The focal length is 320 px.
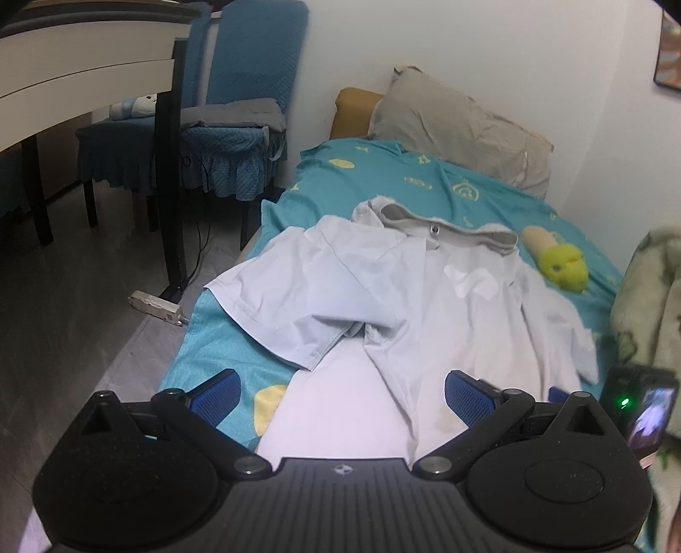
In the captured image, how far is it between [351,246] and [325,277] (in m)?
0.081

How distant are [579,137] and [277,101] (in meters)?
1.374

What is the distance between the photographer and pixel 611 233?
0.937m

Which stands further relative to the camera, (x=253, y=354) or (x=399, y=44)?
(x=399, y=44)

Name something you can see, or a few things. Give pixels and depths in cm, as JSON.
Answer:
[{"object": "pale white short-sleeved shirt", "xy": [426, 306], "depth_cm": 38.9}, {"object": "power strip", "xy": [158, 306], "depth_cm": 78.4}, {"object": "teal bed sheet", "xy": [383, 170], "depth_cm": 81.3}]

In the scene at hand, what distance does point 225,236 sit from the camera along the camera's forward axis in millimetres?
1185

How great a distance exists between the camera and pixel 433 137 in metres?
0.992

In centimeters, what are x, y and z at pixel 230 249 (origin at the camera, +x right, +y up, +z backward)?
(-42.8, 17.9, -113.3)

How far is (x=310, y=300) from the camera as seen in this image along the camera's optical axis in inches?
13.54

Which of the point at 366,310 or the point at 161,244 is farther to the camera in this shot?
the point at 161,244

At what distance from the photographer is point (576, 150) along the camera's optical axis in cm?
107.6

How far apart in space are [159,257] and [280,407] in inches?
40.18

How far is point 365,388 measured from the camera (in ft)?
0.927

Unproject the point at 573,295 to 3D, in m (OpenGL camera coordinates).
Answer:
(0.491, 0.003, -0.553)

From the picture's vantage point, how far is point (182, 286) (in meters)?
0.923

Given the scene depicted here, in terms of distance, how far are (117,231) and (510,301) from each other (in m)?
1.416

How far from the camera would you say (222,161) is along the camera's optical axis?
91.7cm

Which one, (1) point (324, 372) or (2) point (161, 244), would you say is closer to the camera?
(1) point (324, 372)
